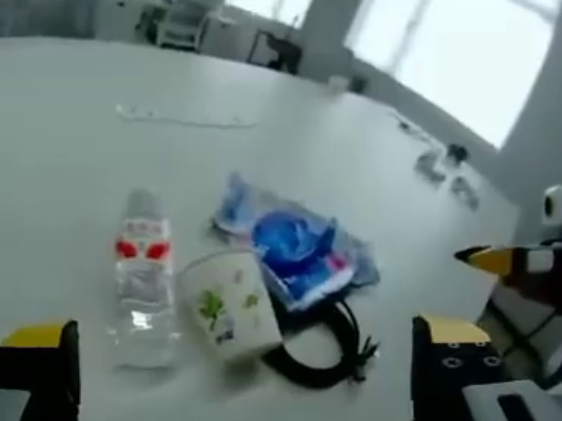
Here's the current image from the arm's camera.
[request] Do you know how wide the paper cup is, in centimeters?
[reply] About 6.4 cm.
[request] How far off is the blue snack bag from whoever took this picture, in centimeters?
[reply] About 32.3 cm.
[request] Which one is more distant from the lens: the thin white strip or the paper cup?
[reply] The thin white strip.
